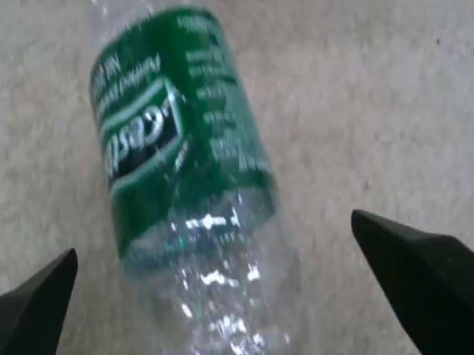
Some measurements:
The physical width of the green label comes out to 1.9 inches.
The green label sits 3.9 inches from the camera.
